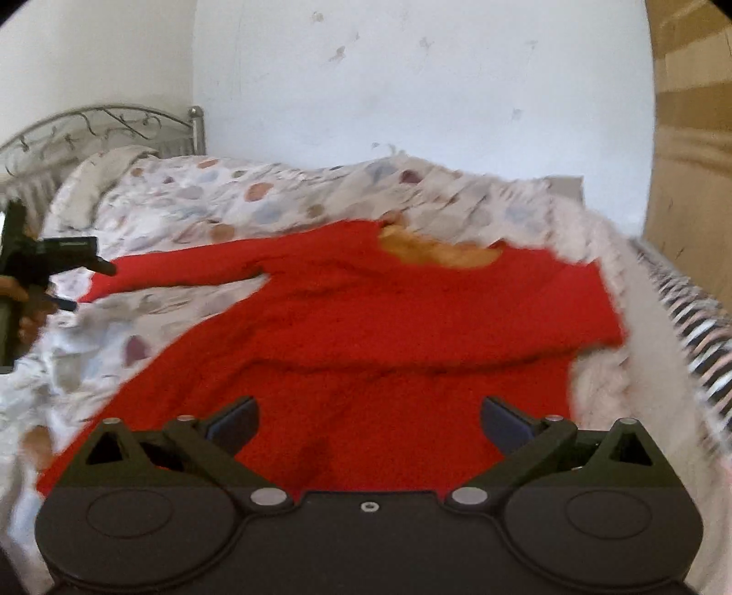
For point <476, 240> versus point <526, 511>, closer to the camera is point <526, 511>.
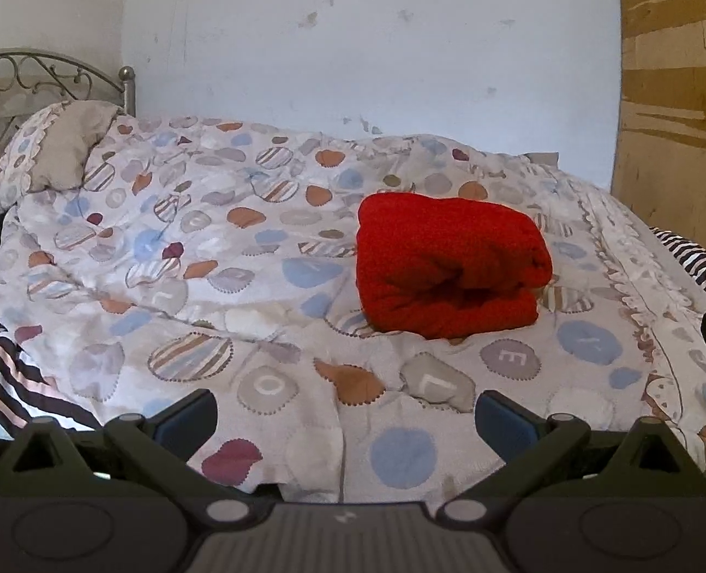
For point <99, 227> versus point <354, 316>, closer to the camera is point <354, 316>.
